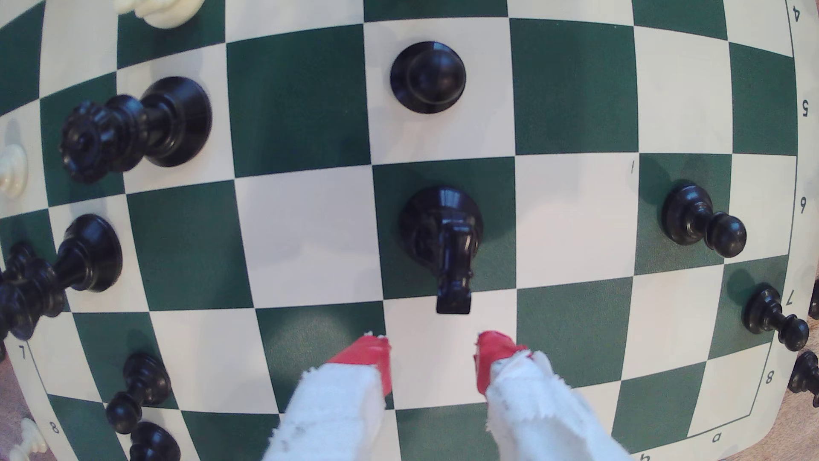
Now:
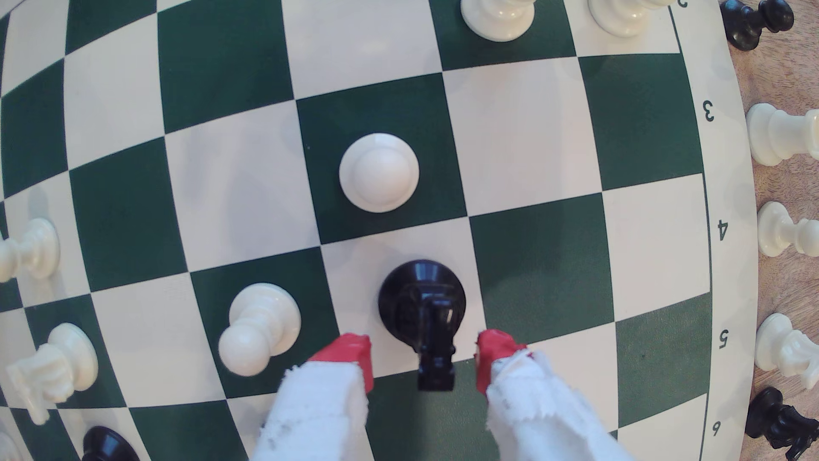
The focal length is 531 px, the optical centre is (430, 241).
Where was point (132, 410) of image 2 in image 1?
[229, 49]
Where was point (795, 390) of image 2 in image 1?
out of view
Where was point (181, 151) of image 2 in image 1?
out of view
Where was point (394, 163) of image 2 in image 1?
out of view
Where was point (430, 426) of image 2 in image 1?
[573, 86]
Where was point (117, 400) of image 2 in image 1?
[213, 38]
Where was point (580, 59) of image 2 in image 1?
out of view
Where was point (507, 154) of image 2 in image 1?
out of view
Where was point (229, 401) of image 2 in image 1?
[364, 28]
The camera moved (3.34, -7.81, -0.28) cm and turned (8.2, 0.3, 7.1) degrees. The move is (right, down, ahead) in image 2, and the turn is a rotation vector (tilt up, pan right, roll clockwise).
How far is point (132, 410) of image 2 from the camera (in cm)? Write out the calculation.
In image 1: (229, 49)
Lens distortion: too large to triangulate
Depth ≈ 12.9 cm
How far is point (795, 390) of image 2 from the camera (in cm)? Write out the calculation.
In image 1: out of view, so can't triangulate
Depth ≈ 15.9 cm
